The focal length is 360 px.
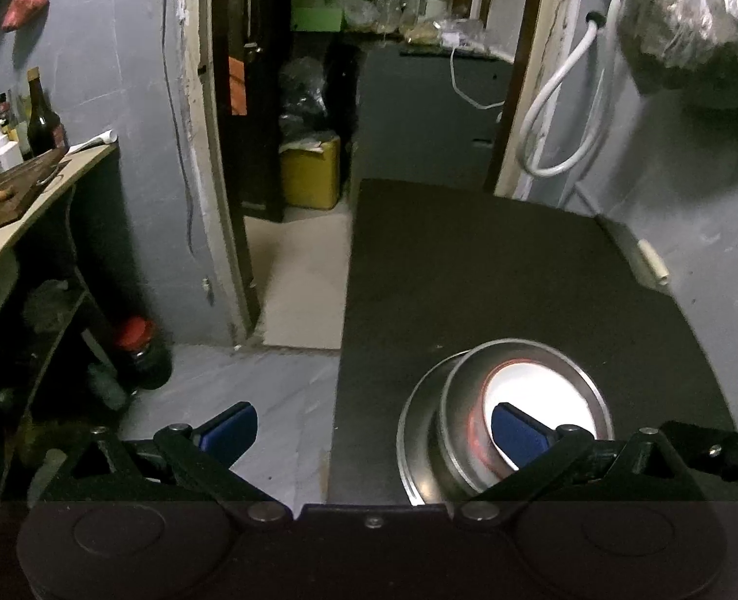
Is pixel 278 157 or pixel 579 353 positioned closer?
pixel 579 353

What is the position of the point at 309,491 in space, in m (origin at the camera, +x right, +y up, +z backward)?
(-0.161, -0.508, -0.864)

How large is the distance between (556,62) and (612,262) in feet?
1.437

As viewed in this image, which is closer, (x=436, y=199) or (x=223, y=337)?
(x=436, y=199)

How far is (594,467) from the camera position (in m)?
0.072

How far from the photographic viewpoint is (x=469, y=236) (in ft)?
1.406

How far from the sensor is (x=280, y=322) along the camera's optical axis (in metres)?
1.256

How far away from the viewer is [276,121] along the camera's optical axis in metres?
1.413

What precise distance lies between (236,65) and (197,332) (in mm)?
1064

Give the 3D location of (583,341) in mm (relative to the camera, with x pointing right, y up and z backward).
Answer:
(219, -40, -324)

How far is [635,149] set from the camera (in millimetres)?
477

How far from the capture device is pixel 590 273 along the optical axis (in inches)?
16.01

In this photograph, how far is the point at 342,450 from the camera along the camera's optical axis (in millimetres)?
236

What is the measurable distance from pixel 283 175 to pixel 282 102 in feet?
1.150

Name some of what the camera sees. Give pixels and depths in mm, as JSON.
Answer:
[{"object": "steel plate", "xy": [415, 441], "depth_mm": 216}, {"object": "red-lidded jar", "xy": [138, 353], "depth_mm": 927}, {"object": "steel bowl", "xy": [467, 387], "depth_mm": 205}, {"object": "black table", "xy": [491, 266], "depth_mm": 392}]

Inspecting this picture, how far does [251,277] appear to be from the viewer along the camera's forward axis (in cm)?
113.8

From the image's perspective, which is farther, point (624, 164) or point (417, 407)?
point (624, 164)

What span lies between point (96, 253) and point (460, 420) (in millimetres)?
1109
